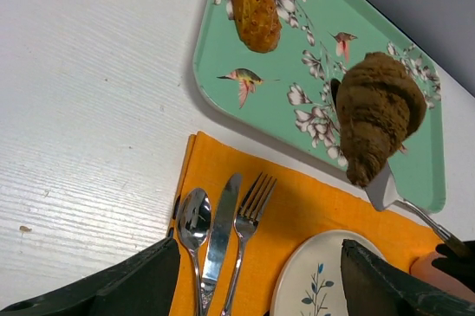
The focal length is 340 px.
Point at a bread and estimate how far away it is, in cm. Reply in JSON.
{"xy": [255, 14], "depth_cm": 37.2}
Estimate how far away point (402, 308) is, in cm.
7.9
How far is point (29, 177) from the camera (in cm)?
24.6
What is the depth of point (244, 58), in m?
0.385
